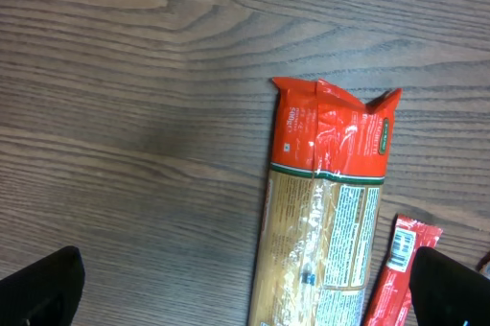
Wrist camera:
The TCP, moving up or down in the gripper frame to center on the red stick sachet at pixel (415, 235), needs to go 9.2 centimeters down.
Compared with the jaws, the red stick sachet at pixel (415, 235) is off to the right.
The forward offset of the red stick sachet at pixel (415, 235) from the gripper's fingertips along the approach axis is 12.0 centimeters.
